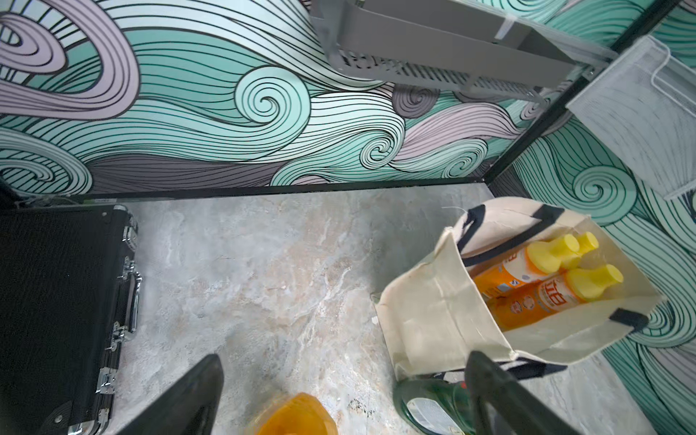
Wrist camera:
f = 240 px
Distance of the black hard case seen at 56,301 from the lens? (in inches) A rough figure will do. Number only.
12
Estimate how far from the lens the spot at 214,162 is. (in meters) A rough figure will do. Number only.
0.50
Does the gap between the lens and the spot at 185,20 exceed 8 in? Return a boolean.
True
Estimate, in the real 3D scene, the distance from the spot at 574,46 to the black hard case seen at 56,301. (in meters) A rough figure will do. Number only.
0.98
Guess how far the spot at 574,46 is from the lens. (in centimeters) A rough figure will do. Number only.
51
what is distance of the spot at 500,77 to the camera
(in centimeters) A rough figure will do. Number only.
35
